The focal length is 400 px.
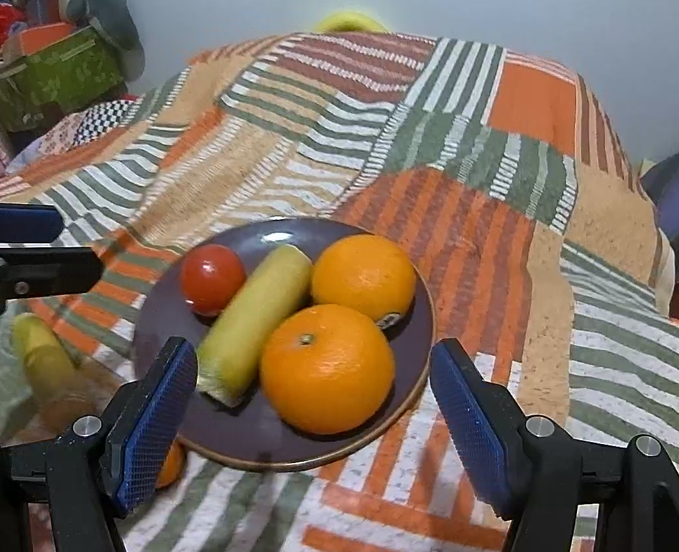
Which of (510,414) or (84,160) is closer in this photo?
(510,414)

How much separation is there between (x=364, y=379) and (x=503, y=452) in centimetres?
11.4

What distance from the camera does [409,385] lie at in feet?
0.69

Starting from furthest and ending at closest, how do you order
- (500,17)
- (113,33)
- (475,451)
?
(113,33)
(500,17)
(475,451)

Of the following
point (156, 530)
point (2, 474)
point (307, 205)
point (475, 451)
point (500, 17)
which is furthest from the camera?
point (500, 17)

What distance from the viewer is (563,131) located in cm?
41.4

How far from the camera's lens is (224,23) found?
1162 millimetres

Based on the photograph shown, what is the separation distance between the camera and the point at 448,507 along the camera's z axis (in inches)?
6.84

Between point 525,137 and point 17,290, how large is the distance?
456 millimetres

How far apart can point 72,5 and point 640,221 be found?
1695 mm

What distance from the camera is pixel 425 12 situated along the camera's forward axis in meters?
0.99

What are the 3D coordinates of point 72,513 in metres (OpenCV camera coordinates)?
(-0.042, 0.040, 0.047)

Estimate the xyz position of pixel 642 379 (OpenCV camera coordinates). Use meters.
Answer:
(0.207, 0.074, 0.212)

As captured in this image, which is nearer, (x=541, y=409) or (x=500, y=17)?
(x=541, y=409)

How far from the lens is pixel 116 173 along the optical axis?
1.308 feet

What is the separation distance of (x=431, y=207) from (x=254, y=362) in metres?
0.21

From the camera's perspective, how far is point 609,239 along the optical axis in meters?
0.34

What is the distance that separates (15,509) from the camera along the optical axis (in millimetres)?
50

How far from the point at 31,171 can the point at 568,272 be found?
600 mm

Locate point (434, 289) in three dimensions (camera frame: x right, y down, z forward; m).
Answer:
(0.066, 0.010, 0.276)

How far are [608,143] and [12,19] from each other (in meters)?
1.83

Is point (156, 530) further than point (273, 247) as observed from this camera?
No

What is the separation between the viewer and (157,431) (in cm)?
7.8
